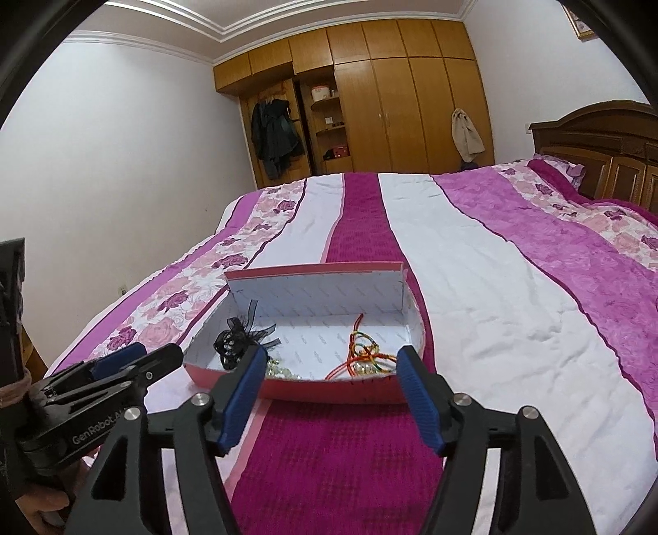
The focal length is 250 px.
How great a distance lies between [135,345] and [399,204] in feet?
3.254

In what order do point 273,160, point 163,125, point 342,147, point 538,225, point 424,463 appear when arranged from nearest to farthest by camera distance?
1. point 424,463
2. point 538,225
3. point 163,125
4. point 342,147
5. point 273,160

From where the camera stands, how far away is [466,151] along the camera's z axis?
201.3 cm

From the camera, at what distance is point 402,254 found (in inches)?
21.03

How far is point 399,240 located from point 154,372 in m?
0.594

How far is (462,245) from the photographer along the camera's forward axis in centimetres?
52.2

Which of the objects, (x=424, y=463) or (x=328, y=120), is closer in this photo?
(x=424, y=463)

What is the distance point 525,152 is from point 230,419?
2.445m

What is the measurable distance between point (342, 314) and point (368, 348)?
0.293ft

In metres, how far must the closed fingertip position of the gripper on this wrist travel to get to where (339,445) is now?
0.123

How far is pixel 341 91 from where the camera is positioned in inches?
78.84

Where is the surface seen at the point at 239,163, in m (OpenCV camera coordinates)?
(-1.110, -1.506, 2.712)

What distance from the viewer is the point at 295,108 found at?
2.455m

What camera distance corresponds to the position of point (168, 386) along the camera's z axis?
0.275 metres

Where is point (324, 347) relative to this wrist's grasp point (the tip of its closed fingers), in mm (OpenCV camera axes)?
(-7, 42, 187)

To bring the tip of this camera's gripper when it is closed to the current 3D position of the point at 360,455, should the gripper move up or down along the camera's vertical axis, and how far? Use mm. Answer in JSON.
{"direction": "down", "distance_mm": 109}

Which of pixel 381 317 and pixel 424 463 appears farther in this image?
pixel 381 317

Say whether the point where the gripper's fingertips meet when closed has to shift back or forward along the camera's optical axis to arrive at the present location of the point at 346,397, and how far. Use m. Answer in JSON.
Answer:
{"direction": "forward", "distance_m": 0.096}

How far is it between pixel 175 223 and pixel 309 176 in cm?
168.1

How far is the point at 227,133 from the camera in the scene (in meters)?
2.429

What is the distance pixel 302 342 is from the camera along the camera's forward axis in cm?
33.1

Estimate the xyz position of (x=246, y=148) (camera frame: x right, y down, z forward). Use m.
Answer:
(-1.097, -1.814, 2.852)

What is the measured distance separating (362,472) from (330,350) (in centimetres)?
16.3

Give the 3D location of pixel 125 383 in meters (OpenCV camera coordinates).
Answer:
(-0.107, 0.051, 0.092)

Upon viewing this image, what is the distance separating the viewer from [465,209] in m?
0.809

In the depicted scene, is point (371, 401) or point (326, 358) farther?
point (326, 358)

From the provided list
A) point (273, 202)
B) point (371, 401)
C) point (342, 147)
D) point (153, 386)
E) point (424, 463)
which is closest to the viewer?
point (424, 463)
